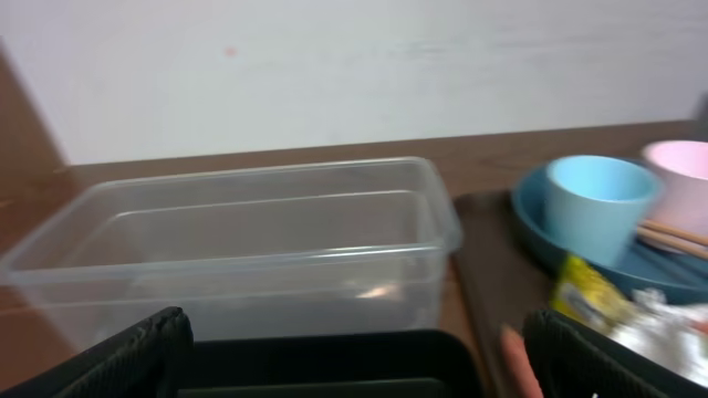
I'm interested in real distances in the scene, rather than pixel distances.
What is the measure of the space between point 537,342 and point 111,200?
1.213ft

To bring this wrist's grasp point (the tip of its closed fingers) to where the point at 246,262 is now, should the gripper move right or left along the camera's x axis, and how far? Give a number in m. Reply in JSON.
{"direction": "left", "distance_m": 0.068}

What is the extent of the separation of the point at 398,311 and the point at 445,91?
406mm

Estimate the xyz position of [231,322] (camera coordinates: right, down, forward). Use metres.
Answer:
(-0.091, 0.089, 0.260)

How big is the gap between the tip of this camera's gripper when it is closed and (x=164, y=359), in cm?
4.6

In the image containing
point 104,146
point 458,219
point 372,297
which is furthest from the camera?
point 104,146

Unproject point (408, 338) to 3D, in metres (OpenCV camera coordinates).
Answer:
(0.034, 0.091, 0.235)

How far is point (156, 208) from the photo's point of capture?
347mm

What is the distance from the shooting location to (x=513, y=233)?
37.4cm

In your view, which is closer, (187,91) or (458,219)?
(458,219)

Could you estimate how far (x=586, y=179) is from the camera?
0.31 metres

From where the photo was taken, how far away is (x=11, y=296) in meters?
0.35

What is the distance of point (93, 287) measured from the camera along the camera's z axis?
0.23 m

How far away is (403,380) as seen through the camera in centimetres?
24.8

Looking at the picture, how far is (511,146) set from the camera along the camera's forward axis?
0.55 metres

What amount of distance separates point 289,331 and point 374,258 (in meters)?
0.10

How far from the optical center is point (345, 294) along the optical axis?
0.25 m

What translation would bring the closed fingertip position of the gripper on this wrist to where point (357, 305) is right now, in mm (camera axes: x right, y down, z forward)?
(2, 41, 160)

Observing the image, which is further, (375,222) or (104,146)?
(104,146)

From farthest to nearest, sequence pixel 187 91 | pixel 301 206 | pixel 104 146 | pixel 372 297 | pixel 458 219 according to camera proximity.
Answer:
pixel 104 146, pixel 187 91, pixel 458 219, pixel 301 206, pixel 372 297

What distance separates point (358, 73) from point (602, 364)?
0.53 metres

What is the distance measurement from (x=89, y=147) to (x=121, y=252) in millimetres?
375

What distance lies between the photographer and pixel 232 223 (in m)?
0.36

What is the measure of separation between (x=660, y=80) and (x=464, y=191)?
0.39 m

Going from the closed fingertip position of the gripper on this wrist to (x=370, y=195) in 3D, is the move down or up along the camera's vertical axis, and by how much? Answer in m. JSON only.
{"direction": "up", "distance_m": 0.038}

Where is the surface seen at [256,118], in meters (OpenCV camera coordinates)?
(-0.164, -0.132, 0.584)

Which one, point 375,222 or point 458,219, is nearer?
point 375,222
